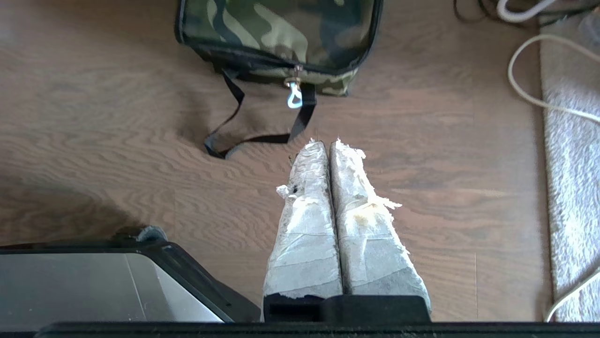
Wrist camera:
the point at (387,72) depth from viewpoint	62.2cm
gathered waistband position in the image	no gathered waistband in this image
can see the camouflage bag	yes
